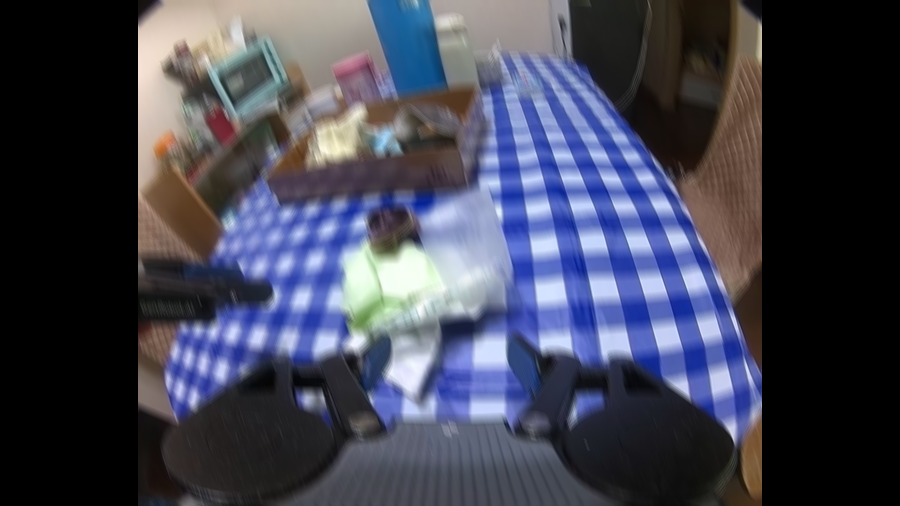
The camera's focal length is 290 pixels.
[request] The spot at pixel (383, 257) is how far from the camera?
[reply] 304 mm.
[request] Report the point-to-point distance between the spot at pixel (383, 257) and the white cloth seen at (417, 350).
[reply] 117 mm.
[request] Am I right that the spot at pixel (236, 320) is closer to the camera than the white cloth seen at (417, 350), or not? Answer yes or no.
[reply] No.
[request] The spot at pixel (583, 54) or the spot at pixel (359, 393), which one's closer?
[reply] The spot at pixel (359, 393).
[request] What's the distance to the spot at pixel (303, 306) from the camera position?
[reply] 307 mm.
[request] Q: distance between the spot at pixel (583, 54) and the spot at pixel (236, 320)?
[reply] 1178 mm.
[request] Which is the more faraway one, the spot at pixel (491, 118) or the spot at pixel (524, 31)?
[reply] The spot at pixel (524, 31).
